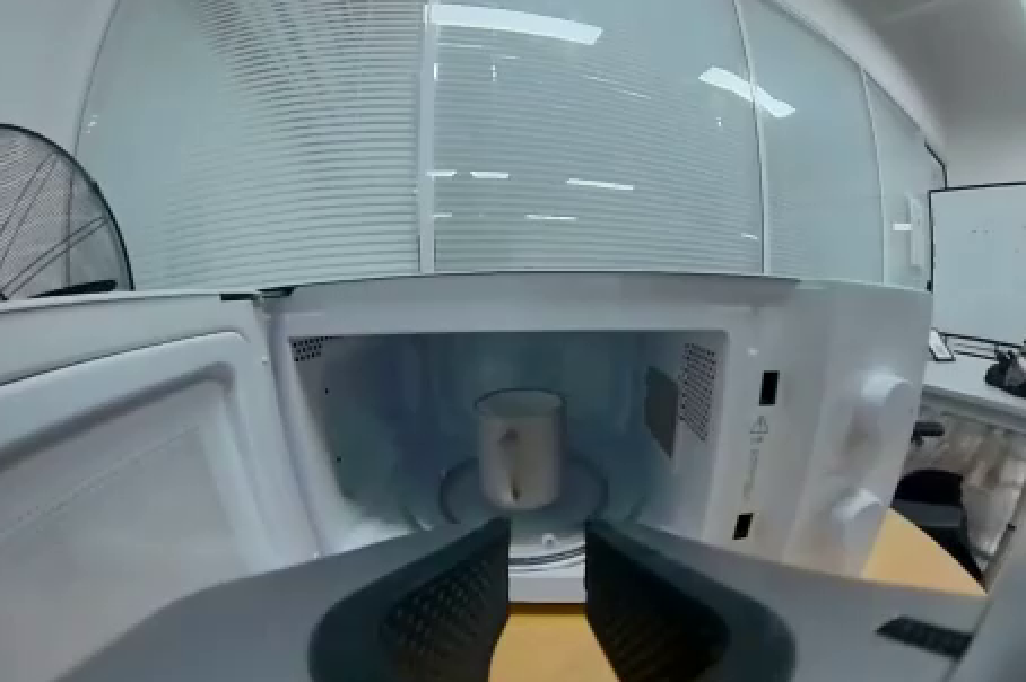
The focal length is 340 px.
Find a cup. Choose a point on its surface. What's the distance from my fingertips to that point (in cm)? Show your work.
Where the fingertips would meet: pixel (569, 516), depth ≈ 11.0 cm
Cup: pixel (520, 423), depth ≈ 26.8 cm
Ahead = object depth − fingertip depth = 26.8 − 11.0 = 15.8 cm
Right of the fingertips ≈ -2.8 cm
Down from the fingertips ≈ -0.2 cm
Total distance = √(ahead² + right² + down²) = √(15.8² + (-2.8)² + (-0.2)²) = 16.0 cm
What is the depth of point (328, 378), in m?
0.240
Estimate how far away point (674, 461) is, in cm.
27.6
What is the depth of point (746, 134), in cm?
94.3
